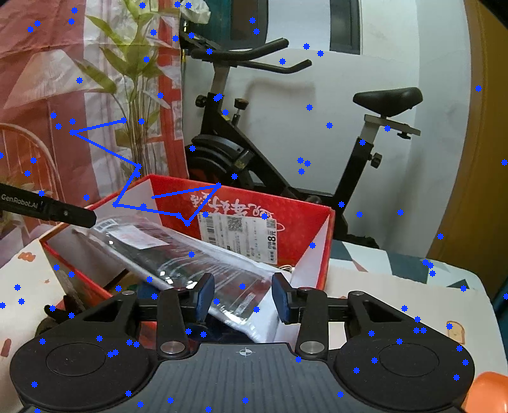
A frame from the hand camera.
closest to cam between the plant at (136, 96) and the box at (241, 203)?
The box.
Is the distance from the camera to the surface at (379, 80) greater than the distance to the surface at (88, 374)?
Yes.
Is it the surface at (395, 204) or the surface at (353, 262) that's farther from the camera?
The surface at (395, 204).
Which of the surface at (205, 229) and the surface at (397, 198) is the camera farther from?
The surface at (397, 198).
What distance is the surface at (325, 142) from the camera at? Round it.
~97 cm.
